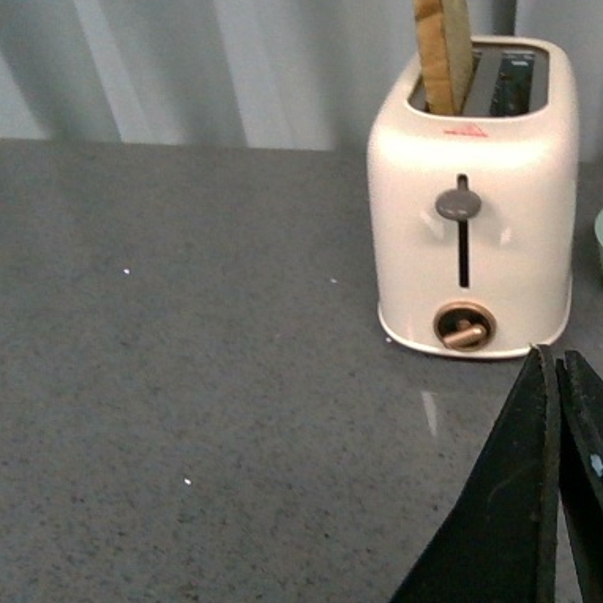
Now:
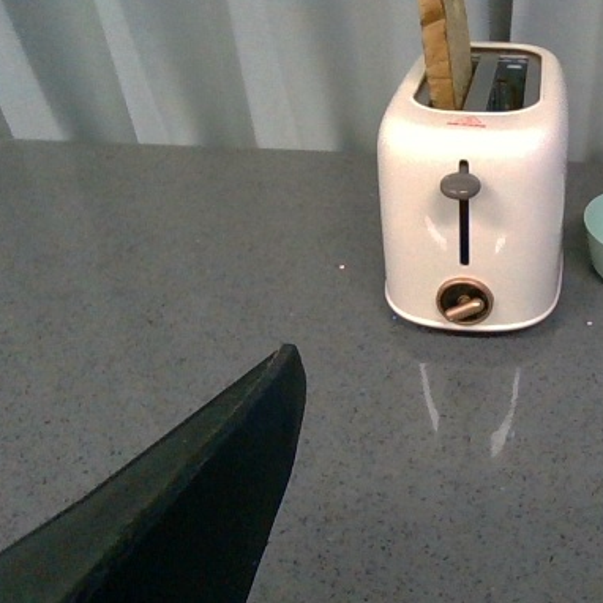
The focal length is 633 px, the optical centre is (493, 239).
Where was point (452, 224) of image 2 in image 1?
[450, 244]
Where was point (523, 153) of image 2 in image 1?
[528, 167]
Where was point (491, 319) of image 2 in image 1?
[494, 345]
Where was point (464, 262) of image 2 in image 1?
[464, 285]
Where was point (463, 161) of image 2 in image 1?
[462, 176]
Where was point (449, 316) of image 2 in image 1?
[447, 342]
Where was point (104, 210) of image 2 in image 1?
[82, 217]
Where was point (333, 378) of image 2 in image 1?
[321, 410]
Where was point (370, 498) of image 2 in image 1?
[358, 555]
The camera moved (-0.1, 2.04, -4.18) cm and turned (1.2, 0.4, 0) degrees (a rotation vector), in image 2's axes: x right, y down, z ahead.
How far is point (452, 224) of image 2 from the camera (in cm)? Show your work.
Match in image 1: (450, 244)
Lens distortion: small
Corrected for the turn = (450, 244) rotated by (-1.2, -0.4, 0) degrees = (446, 257)
Shift in y = 257 - 224 = 33 px
Pixels from centre = 257 - 239 = 18 px
Depth = (focal length * move down - pixels from centre * move ahead) / shift = (633 * 2.04 - 18 * (-4.18)) / 33 = (1291.32 - (-75.24)) / 33 = 1366.56 / 33 = 41.4 cm
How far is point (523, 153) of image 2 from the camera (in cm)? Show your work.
Match in image 1: (528, 167)
Lens distortion: small
Corrected for the turn = (528, 167) rotated by (-1.2, -0.4, 0) degrees = (523, 180)
Shift in y = 180 - 153 = 27 px
Pixels from centre = 180 - 239 = -59 px
Depth = (focal length * move down - pixels from centre * move ahead) / shift = (633 * 2.04 - (-59) * (-4.18)) / 27 = (1291.32 - 246.62) / 27 = 1044.7 / 27 = 38.7 cm
